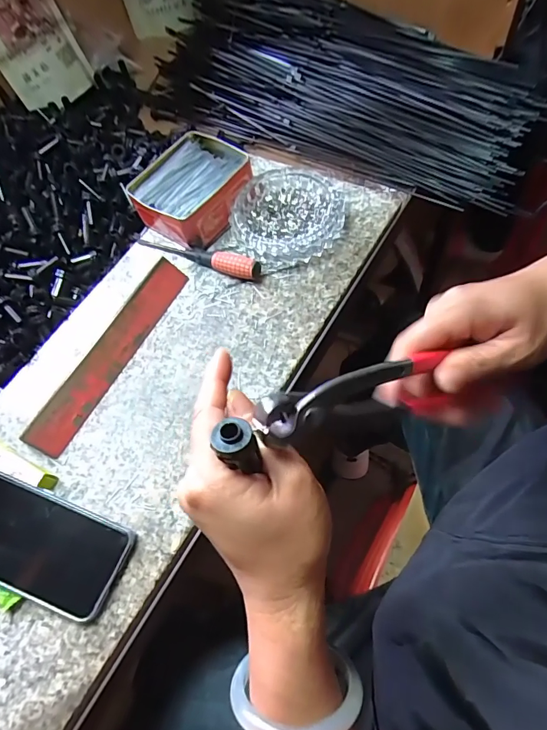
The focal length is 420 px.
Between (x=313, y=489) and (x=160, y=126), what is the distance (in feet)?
2.227

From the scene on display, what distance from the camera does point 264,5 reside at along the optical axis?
68.3 cm

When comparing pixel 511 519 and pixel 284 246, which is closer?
pixel 511 519

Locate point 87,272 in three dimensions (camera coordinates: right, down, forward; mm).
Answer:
(-222, -108, 524)

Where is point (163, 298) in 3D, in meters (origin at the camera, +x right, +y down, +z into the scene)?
(-0.119, -0.070, 0.470)

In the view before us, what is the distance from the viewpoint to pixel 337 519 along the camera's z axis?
2.930 feet

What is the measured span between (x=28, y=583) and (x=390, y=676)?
290mm

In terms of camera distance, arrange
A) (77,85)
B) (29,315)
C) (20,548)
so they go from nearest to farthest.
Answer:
1. (20,548)
2. (29,315)
3. (77,85)

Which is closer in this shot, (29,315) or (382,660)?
(382,660)

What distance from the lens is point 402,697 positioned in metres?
0.272

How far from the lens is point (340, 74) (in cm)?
62.2

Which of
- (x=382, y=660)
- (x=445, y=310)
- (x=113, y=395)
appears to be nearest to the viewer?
(x=445, y=310)

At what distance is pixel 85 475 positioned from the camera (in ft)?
1.280

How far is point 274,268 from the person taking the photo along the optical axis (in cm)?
47.4

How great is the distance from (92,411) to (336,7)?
684mm

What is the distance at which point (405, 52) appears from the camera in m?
0.606

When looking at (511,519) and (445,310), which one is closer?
(445,310)

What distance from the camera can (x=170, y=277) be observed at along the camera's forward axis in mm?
477

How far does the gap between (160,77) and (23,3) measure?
18.9 cm

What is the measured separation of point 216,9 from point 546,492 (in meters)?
0.842

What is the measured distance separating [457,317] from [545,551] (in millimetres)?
158

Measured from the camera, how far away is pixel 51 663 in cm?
31.8

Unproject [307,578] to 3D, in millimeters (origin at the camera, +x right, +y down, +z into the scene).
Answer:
(17, 103, 195)
